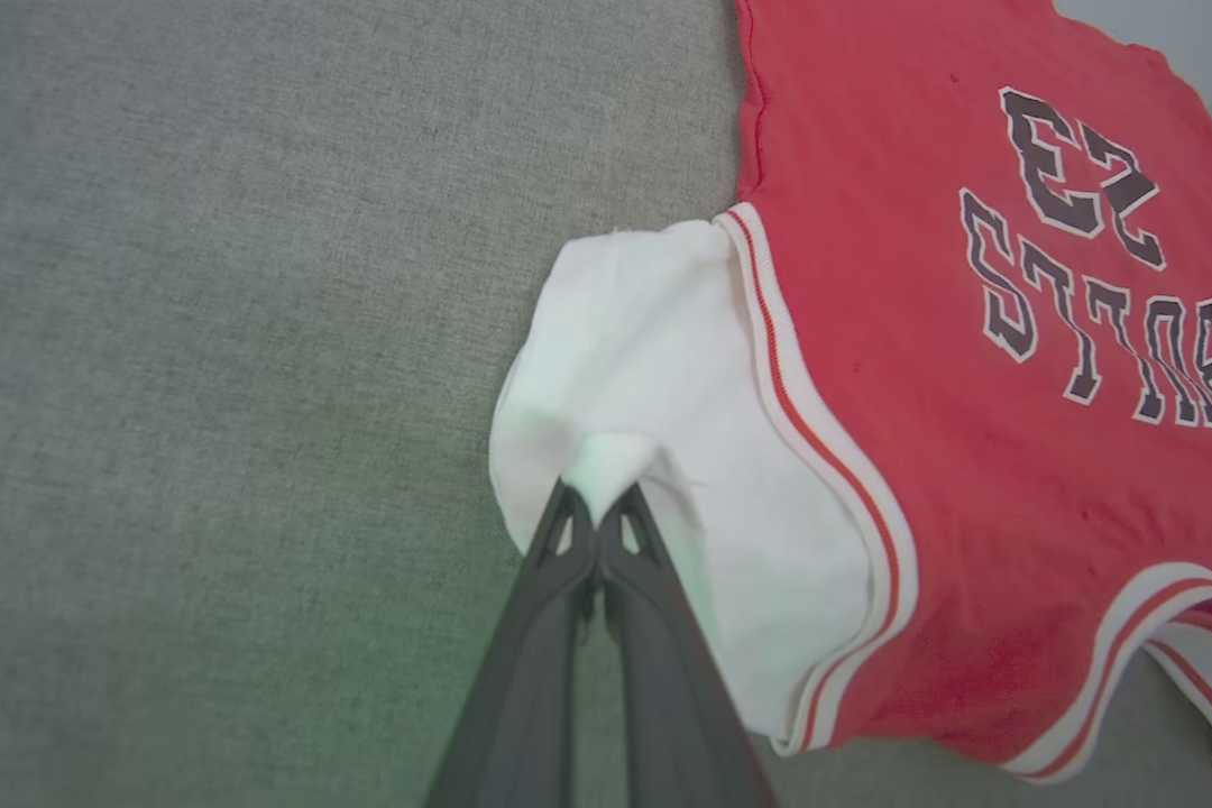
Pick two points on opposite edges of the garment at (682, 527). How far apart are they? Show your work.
True size ≈ 12.8 cm
Endpoints: (561, 253), (775, 737)
Size in the image = √((775 − 561)² + (737 − 253)²) = 529 px
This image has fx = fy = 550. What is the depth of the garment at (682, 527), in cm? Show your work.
Distance = focal length × true size / size in the image = 550 × 12.8 / 529 = 13.3 cm
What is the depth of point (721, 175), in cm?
17.3
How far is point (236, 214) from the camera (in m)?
0.132
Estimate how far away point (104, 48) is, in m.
0.140
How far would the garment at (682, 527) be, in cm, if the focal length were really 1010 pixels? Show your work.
Distance = focal length × true size / size in the image = 1010 × 12.8 / 529 = 24.4 cm
